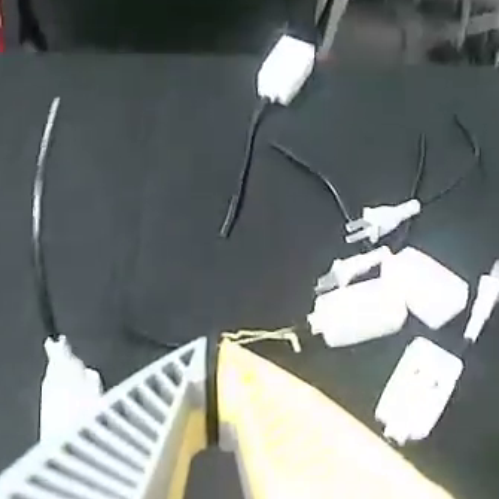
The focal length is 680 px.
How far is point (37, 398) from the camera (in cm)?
38.2
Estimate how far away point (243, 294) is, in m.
0.426
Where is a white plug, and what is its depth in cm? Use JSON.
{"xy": [286, 67], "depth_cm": 52.9}
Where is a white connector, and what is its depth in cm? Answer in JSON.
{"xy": [379, 219], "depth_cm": 45.6}
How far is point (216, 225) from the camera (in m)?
0.456
